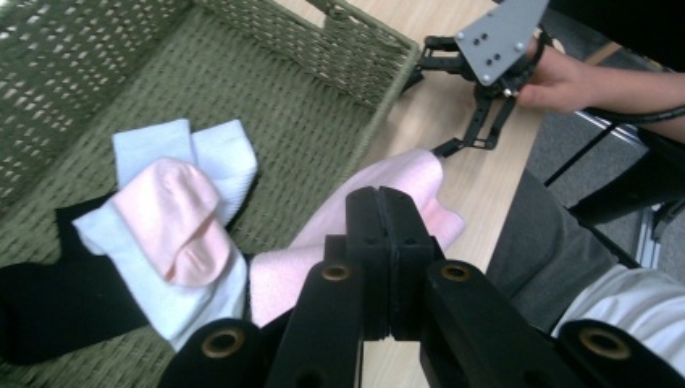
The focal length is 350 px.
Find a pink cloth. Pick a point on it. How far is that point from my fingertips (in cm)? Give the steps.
Where the fingertips would meet: pixel (372, 217), depth ≈ 11.4 cm
Pink cloth: pixel (165, 202), depth ≈ 28.4 cm
Forward = object depth − fingertip depth = 28.4 − 11.4 = 17.0 cm
Right of the fingertips ≈ -15.3 cm
Down from the fingertips ≈ 0.0 cm
Total distance = √(forward² + right² + down²) = √(17.0² + (-15.3)² + 0.0²) = 22.9 cm
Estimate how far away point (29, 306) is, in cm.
27.4
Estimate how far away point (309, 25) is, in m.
0.331
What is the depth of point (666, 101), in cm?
35.9
